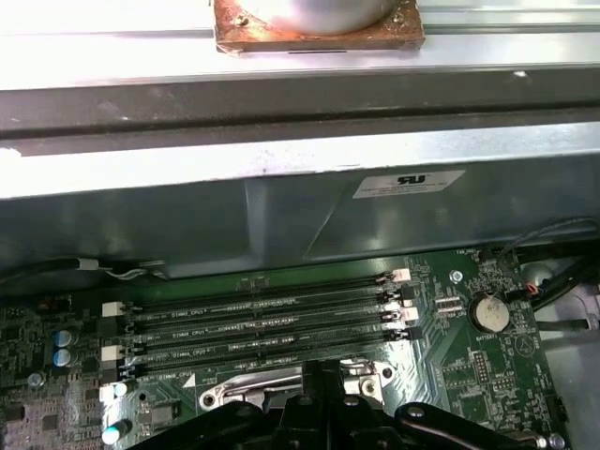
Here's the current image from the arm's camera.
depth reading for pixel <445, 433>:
9.6 centimeters
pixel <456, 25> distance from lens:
29.5 centimeters
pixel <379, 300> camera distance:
20.7 centimeters
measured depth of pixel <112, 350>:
17.3 centimeters
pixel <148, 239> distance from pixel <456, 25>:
29.3 centimeters
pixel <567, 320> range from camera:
23.9 centimeters
